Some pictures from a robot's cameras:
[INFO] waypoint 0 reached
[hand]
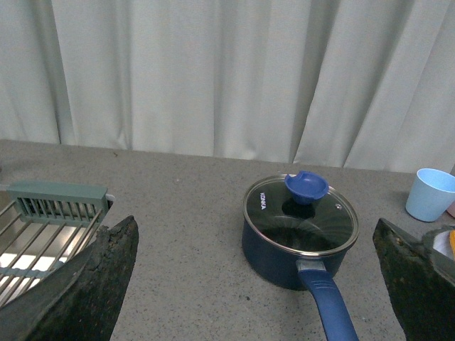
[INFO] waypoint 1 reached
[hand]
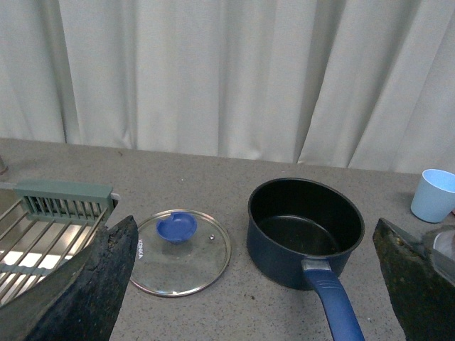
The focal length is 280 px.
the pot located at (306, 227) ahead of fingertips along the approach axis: 12.3in
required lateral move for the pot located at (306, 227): right
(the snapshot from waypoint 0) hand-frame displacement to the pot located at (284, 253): 2.5in to the right, then 7.8in down, then 7.2in forward
